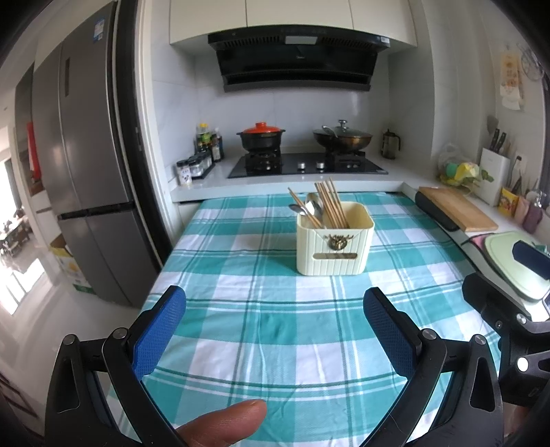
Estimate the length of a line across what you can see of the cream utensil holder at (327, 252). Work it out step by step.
True size ≈ 15.9 cm
Edges: (296, 238), (372, 238)
Apparent size = 372 - 296 = 76 px
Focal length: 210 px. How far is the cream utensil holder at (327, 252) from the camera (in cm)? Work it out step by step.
Depth = focal length * true size / apparent size = 210 * 15.9 / 76 = 43.9 cm
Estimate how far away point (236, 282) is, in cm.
46.5
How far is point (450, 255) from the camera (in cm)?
46.0
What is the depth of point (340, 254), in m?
0.43
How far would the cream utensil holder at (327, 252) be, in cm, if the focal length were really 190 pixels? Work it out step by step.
Depth = focal length * true size / apparent size = 190 * 15.9 / 76 = 39.8 cm
